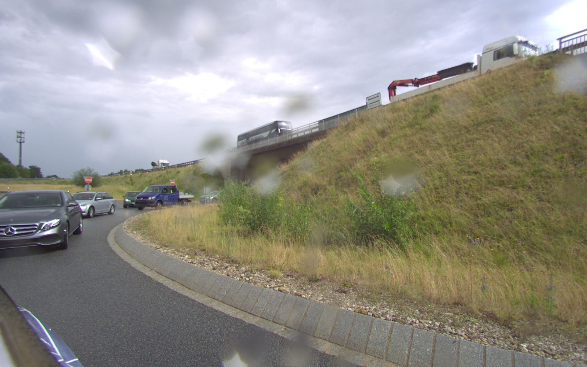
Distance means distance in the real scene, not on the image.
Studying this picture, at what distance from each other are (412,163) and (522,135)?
3.08m

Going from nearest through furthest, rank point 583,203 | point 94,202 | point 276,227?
point 583,203, point 276,227, point 94,202

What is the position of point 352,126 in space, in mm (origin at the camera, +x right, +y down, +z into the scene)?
(4124, -3528, 19855)

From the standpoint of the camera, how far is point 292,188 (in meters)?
14.9

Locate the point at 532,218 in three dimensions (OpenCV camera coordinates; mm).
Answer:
(4786, 689, 5998)

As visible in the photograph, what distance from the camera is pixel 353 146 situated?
14857mm

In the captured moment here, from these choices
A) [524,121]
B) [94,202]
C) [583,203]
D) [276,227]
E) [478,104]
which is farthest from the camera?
[94,202]

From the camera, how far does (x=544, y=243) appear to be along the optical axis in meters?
5.19

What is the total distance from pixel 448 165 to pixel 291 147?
81.1ft

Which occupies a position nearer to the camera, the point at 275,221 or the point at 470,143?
the point at 275,221

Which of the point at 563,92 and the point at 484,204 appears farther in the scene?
the point at 563,92

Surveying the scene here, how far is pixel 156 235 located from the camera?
8244 millimetres

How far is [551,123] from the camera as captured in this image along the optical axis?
8.32 metres

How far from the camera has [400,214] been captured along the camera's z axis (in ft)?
21.7

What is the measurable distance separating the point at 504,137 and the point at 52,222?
477 inches

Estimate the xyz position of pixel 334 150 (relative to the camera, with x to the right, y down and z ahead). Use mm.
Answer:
(2587, -1740, 17114)

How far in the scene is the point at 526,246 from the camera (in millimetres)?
5438

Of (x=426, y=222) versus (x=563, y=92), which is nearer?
(x=426, y=222)

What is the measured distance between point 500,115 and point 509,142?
2.04 m

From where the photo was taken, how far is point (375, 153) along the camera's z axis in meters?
13.0

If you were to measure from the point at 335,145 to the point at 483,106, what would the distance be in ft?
26.6

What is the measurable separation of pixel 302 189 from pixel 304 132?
18192 mm

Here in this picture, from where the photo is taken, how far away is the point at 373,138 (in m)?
14.2
